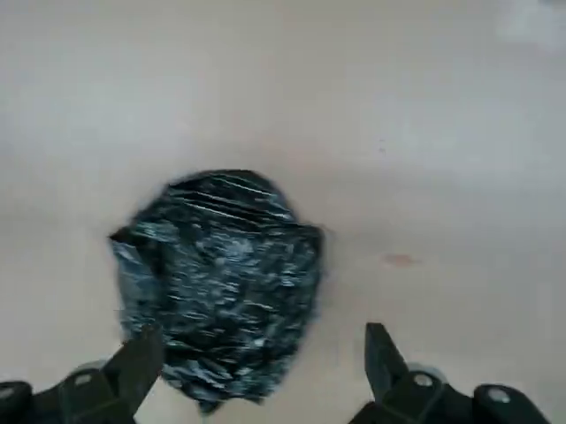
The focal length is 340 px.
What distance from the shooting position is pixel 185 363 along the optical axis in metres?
0.55

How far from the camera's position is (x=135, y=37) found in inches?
19.46

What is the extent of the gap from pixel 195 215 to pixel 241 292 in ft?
0.51

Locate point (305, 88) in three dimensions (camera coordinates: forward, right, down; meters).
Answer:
(0.526, 0.032, -0.197)

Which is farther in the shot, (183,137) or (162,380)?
(162,380)

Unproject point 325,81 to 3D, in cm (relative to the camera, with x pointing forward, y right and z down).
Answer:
(52.6, 6.2, -20.8)

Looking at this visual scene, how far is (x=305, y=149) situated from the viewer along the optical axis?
0.55 meters

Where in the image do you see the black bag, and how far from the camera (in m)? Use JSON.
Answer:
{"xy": [222, 274], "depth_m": 0.565}

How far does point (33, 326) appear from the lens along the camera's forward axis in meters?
0.57

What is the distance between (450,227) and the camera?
0.59m

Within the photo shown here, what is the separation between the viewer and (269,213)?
520 mm

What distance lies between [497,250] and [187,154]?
0.56m

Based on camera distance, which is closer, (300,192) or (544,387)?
(300,192)

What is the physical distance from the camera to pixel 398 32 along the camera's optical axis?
1.707ft

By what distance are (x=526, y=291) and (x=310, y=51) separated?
1.883 ft

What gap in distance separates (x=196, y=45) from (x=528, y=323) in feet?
2.49

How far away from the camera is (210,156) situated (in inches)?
21.09
